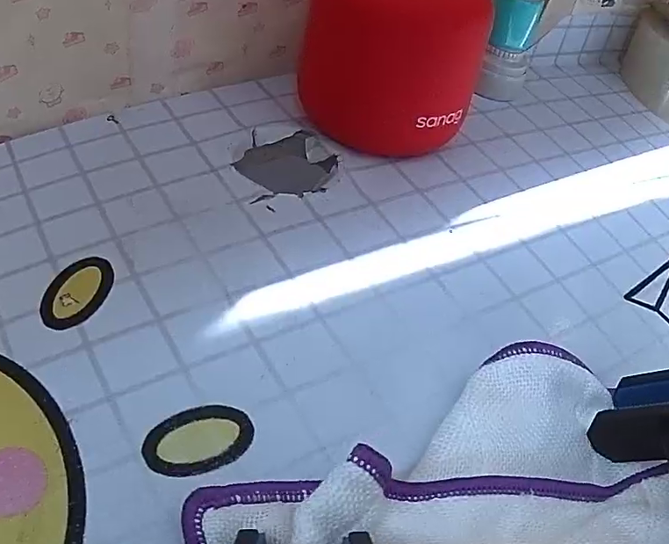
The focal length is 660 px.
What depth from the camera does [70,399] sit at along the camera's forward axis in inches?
7.14

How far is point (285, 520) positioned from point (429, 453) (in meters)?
0.056

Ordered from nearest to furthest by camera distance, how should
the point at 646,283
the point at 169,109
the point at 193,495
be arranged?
the point at 193,495 → the point at 646,283 → the point at 169,109

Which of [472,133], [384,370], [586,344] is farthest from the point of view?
[472,133]

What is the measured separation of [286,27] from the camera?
30.6 centimetres

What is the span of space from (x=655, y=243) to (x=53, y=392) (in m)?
0.264

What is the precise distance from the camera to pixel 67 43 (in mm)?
249

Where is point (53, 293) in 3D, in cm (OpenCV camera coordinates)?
(-9.5, 0.5, 20.7)

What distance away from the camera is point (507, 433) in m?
0.184

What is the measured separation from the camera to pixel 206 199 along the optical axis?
251mm

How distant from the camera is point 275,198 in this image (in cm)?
25.8

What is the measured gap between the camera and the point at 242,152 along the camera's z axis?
0.274 m

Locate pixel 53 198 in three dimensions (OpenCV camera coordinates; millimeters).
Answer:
(-109, -32, 240)

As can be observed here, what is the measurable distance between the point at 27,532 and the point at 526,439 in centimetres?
14.5

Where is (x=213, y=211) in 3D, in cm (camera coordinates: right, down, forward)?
(-4.6, -2.4, 24.7)

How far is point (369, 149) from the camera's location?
0.281 meters

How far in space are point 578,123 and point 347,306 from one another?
20.6 centimetres

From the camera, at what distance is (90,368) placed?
190mm

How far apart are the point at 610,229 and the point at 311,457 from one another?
0.612ft

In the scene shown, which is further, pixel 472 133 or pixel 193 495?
pixel 472 133

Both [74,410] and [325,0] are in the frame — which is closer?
[74,410]

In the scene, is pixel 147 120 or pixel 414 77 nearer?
pixel 414 77

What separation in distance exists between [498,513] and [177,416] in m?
0.096
